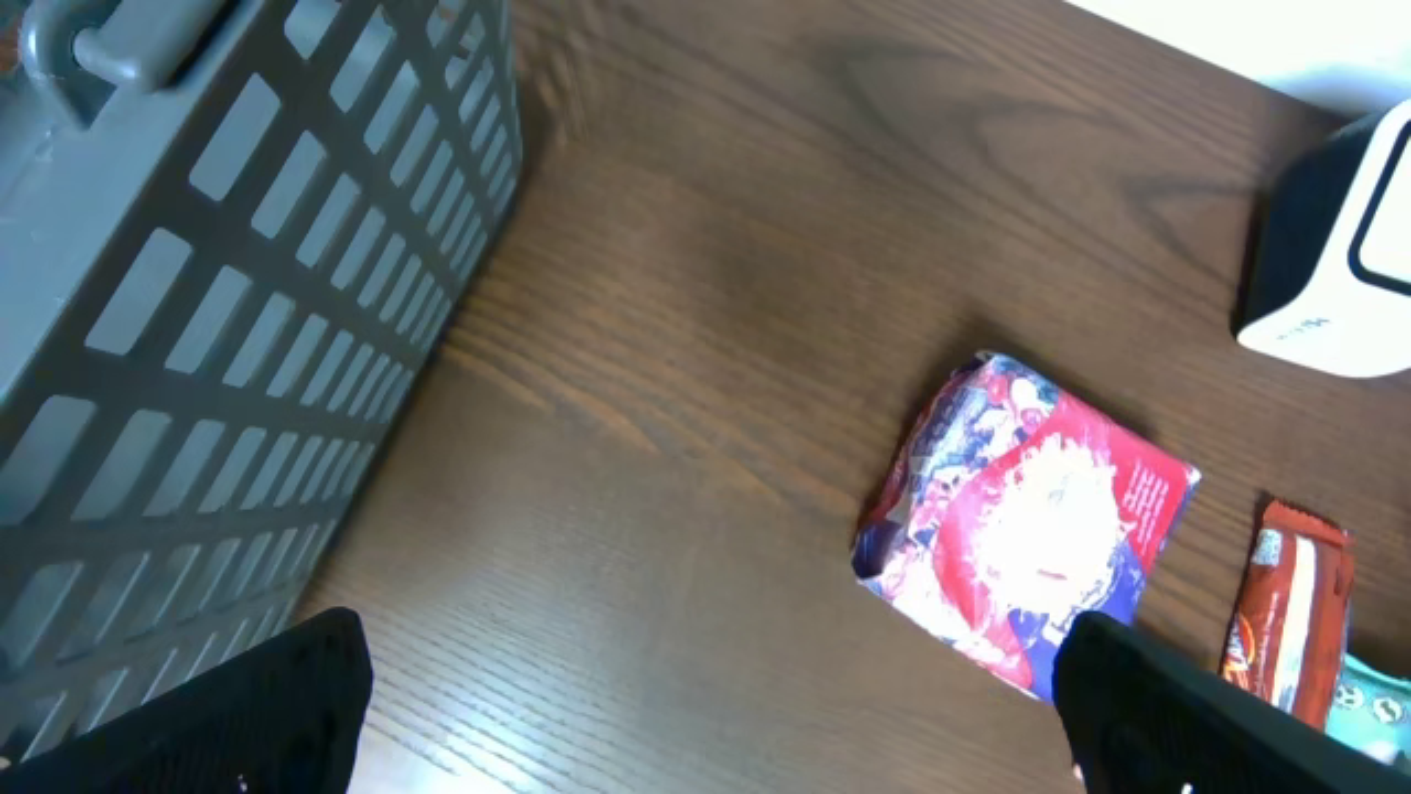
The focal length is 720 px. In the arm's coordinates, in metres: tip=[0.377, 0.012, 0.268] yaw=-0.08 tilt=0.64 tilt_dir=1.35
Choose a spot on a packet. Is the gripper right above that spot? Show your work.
Packet: at (1282, 664)
Spot straight below the gripper: (650, 559)
Error right in the image ≈ 0.323 m
Error up in the image ≈ -0.051 m
Image right, in the arm's axes = (cos(yaw), sin(yaw)) = (cos(-0.08), sin(-0.08)) = (0.997, -0.080)
Image up, in the arm's axes = (-sin(yaw), cos(yaw)) = (0.080, 0.997)
Move = error right * image right + error up * image up = 0.323 * (0.997, -0.080) + (-0.051) * (0.080, 0.997) = (0.318, -0.077) m
Goal = tip + move = (0.377, 0.012) + (0.318, -0.077) = (0.695, -0.065) m
Distance to move = sqrt(0.318^2 + (-0.077)^2) = 0.327 m
Lined up (within 0.02 m)? 0.327 >= 0.02, so no
